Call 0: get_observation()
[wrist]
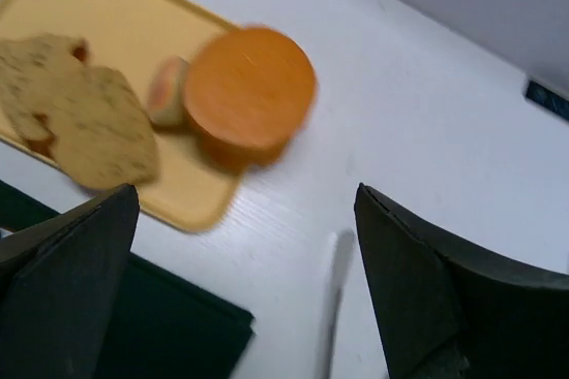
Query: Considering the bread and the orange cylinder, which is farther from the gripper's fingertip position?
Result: the bread
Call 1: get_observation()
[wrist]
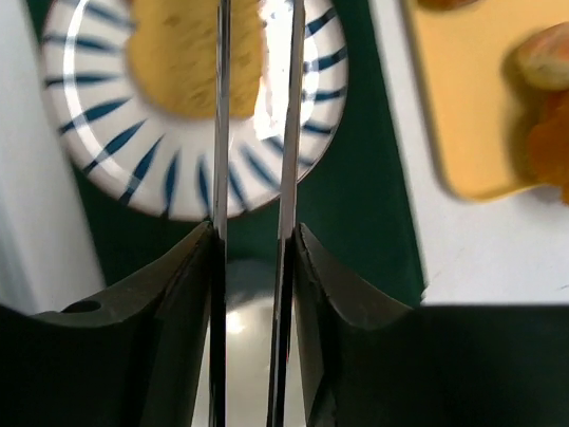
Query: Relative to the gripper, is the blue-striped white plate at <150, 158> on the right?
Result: no
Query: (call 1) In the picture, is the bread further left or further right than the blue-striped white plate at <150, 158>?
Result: right
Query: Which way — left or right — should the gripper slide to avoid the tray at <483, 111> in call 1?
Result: left
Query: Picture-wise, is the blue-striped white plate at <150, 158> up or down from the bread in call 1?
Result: down
